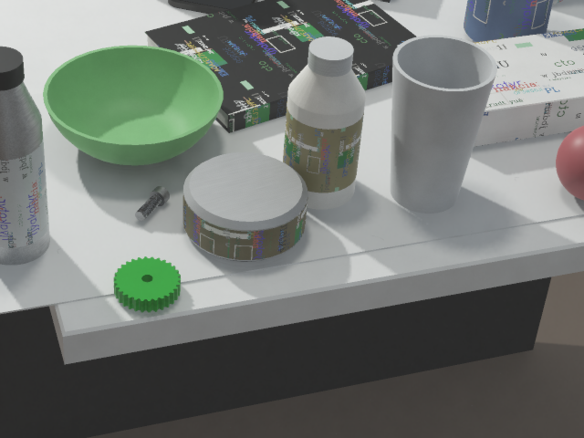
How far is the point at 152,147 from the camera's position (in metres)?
0.902

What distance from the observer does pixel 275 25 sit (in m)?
1.085

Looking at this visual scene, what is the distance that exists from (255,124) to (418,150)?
0.161 m

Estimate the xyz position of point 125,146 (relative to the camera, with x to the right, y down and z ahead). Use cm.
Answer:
(-11.5, -5.0, 89.7)

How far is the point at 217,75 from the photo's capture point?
3.345ft

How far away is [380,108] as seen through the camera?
1028 mm

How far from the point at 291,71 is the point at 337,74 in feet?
0.554

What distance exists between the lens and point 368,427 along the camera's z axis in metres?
1.955

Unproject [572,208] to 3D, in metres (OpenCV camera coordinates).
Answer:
(0.204, -0.008, 0.942)

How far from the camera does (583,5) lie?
3.875ft

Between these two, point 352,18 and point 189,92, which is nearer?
point 189,92

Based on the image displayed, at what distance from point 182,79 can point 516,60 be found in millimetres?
268

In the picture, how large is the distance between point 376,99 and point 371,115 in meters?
0.023

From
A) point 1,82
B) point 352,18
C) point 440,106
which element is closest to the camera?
point 1,82

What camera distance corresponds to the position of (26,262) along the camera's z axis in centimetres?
85.7

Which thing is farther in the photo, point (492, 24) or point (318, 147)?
point (492, 24)

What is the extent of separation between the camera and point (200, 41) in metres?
1.057
